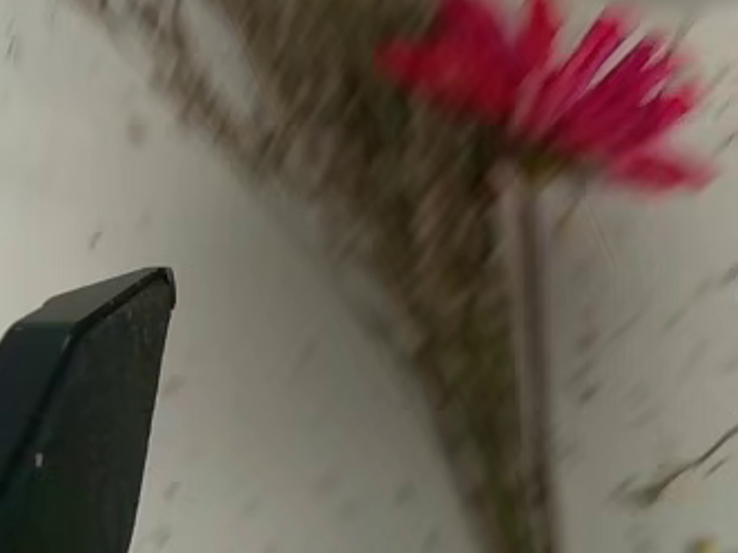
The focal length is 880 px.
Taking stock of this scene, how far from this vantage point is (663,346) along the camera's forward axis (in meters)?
0.202

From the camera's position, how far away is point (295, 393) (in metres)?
0.197

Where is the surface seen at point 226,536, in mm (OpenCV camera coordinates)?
(-30, 55, 189)

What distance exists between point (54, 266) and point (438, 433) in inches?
3.81

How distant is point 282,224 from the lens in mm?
205

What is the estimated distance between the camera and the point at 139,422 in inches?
3.66

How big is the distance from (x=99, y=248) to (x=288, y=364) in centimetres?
5.3

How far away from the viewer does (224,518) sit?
19.0cm

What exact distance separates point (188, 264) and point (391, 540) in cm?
7.7

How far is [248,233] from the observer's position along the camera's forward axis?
0.206 m

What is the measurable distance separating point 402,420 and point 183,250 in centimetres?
6.4

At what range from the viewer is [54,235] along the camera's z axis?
0.686ft

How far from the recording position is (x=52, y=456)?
7.0 cm

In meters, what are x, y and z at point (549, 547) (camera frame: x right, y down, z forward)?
(0.038, 0.057, 0.189)

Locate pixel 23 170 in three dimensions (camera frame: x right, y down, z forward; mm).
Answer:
(-84, -26, 214)

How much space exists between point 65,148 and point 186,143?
0.030 meters

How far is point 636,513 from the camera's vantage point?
192 mm
